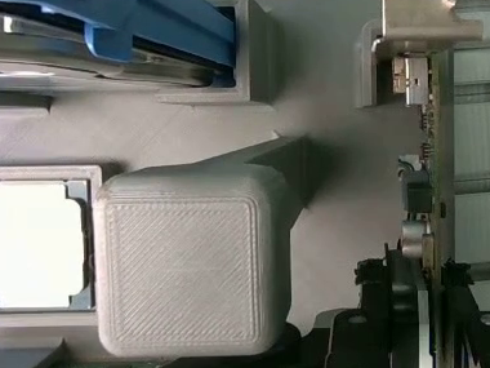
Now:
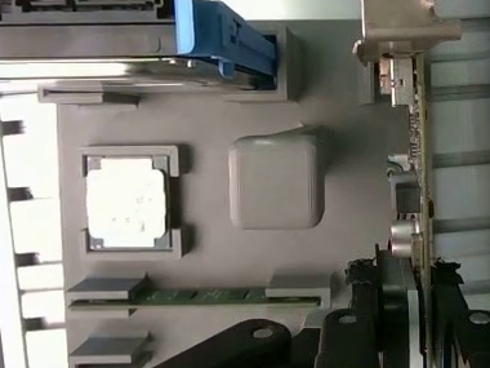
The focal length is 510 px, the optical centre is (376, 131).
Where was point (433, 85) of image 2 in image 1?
[455, 82]
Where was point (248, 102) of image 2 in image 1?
[200, 105]
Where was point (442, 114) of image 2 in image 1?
[466, 120]
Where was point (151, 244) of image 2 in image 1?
[65, 303]
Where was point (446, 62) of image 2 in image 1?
[473, 51]
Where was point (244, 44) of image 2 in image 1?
[159, 5]
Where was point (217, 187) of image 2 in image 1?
hidden
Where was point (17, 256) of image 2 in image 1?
out of view
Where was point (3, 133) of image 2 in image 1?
out of view
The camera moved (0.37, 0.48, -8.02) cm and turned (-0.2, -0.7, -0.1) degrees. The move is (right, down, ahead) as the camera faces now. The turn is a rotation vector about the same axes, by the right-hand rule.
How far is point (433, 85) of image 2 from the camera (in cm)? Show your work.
Match in image 1: (455, 82)
Lens distortion: small
Without the rotation = (455, 82) rotated by (0.2, 0.7, 0.1) degrees = (462, 80)
Parallax in x = 462 - 433 = 29 px
Pixels from centre = 462 - 376 = 86 px
Depth = (focal length * move right - pixels from centre * move ahead) / parallax = (510 * 0.37 - 86 * (-8.02)) / 29 = (188.7 - (-689.72)) / 29 = 878.42 / 29 = 30.3 cm
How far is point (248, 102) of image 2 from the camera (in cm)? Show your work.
Match in image 1: (200, 105)
Lens distortion: small
Without the rotation = (200, 105) rotated by (0.2, 0.7, 0.1) degrees = (207, 103)
Parallax in x = 207 - 248 = -41 px
Pixels from centre = 207 - 376 = -169 px
Depth = (focal length * move right - pixels from centre * move ahead) / parallax = (510 * 0.37 - (-169) * (-8.02)) / (-41) = (188.7 - 1355.38) / (-41) = -1166.68 / (-41) = 28.5 cm
